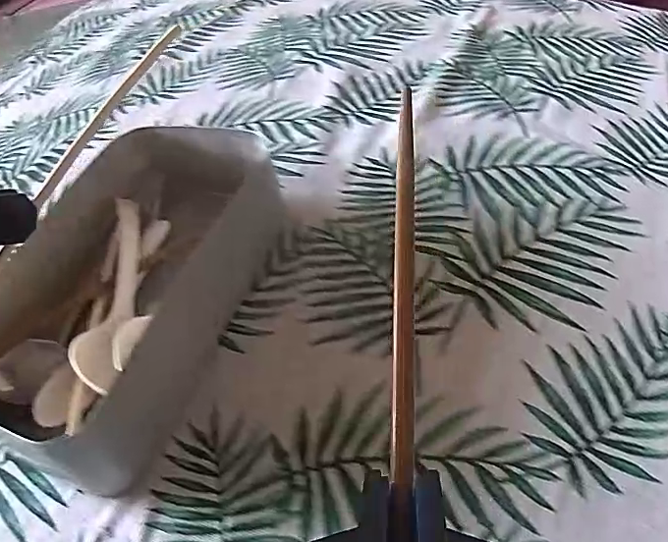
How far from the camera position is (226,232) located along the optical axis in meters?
0.30

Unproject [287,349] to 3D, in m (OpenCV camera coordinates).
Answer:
(-0.023, 0.039, 0.300)

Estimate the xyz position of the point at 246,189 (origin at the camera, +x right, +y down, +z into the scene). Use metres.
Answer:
(-0.046, -0.042, 0.310)

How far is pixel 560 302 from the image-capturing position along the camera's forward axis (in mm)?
291

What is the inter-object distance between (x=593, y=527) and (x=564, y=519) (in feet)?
0.04

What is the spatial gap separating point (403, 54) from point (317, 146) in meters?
0.15

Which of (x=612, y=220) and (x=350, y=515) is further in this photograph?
(x=612, y=220)

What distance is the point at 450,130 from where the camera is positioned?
1.337 feet

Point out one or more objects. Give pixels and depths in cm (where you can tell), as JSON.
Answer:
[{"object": "grey box", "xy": [198, 308], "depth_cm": 28.9}, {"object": "brown chopstick", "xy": [401, 268]}]

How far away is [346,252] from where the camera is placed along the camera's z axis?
1.115ft

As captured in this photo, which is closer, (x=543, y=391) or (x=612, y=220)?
(x=543, y=391)

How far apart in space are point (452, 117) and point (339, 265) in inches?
6.25

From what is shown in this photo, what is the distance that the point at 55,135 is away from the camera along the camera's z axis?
0.51 meters

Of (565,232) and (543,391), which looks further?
(565,232)

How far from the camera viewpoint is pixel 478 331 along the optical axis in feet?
0.94

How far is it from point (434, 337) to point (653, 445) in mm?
117

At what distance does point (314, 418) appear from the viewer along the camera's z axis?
0.887ft

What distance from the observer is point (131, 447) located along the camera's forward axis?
25.0 cm
